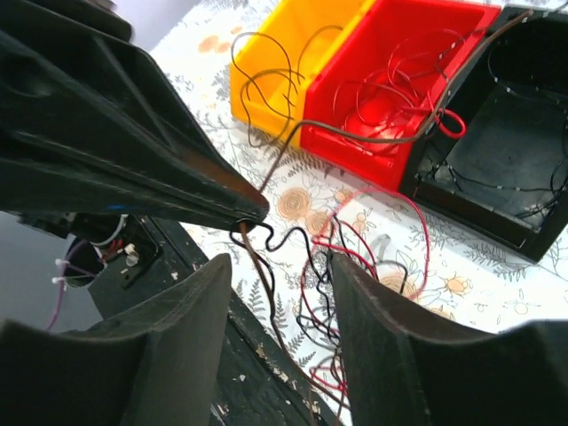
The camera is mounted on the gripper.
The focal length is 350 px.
Along the approach vector, what's the offset from the TCP to the yellow bin at pixel (311, 28)? A rough figure will do.
406mm
Lateral offset, tool tip to the black open-topped plastic bin at pixel (498, 179)? A rough figure will do.
Right 195mm
Question for the scene: gripper goes 80mm ahead in its facing direction — is the black open-topped plastic bin at pixel (498, 179) still beyond it? Answer yes or no.
Yes
Within 30mm, is the end effector aimed at the yellow bin at pixel (311, 28)? Answer yes or no.
No
